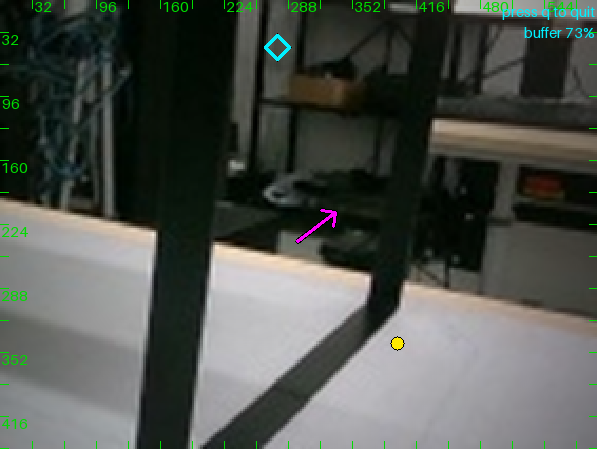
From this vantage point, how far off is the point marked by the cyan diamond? 115.8 in.
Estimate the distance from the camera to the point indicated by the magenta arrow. 100.5 in.
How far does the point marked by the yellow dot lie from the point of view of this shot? 14.9 in.
